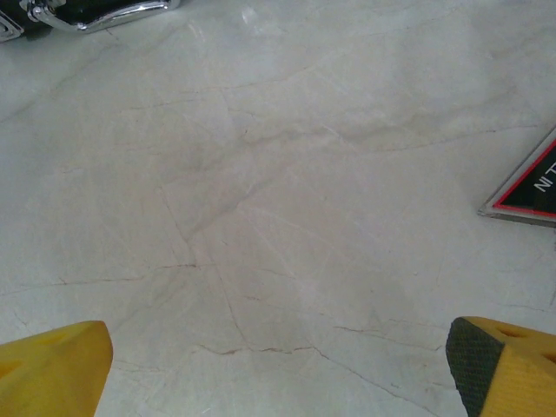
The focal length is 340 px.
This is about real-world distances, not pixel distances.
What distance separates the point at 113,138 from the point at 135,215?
0.203 ft

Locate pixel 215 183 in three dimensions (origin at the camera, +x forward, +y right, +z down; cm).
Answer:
(21.4, -3.7, -1.6)

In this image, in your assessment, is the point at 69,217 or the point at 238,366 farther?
the point at 69,217

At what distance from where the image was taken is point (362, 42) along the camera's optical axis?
208mm

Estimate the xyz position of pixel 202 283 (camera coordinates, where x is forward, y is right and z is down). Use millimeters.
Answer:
(202, -42, 44)

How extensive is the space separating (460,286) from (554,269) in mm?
41

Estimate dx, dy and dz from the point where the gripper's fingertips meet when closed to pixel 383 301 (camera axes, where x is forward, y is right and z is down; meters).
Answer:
(0.081, 0.055, 0.012)

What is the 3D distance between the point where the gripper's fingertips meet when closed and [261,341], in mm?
101

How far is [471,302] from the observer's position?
0.164m

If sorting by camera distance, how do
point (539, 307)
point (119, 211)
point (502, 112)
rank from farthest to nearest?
1. point (119, 211)
2. point (502, 112)
3. point (539, 307)

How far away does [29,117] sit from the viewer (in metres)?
0.270

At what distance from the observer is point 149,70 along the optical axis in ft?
0.811

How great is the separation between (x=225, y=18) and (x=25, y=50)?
0.184 m

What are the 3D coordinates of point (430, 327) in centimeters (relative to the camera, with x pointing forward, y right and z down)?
(16.6, 7.7, 5.8)

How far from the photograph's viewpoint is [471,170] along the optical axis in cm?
17.6

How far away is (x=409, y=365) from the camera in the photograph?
0.541ft

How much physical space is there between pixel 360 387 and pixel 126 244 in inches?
6.40

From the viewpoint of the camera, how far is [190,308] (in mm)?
201

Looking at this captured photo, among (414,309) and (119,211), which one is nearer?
(414,309)

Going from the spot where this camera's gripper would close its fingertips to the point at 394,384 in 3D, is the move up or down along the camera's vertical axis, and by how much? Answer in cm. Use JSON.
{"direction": "down", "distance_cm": 5.0}

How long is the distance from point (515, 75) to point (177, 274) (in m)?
0.219

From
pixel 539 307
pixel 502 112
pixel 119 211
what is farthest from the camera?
pixel 119 211

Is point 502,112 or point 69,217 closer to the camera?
point 502,112

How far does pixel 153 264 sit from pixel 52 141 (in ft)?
0.444

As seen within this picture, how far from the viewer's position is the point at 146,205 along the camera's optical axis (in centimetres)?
22.4

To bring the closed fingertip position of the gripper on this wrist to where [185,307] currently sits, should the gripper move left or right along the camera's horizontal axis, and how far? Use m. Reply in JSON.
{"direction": "left", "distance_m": 0.054}

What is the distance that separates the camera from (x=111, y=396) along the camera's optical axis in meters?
0.202
